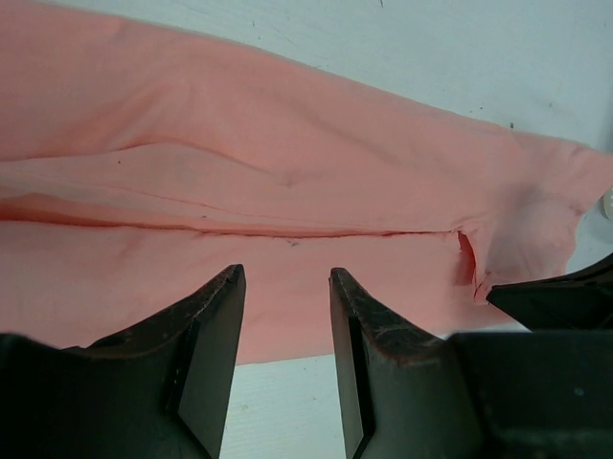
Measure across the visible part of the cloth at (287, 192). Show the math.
Actual span ≈ 21.5 cm
Endpoints: (257, 360), (310, 68)
Span in pixels = √((310 - 257)² + (360 - 68)²) = 297 px
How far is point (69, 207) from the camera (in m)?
0.204
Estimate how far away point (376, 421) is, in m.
0.065
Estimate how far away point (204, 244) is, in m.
0.244
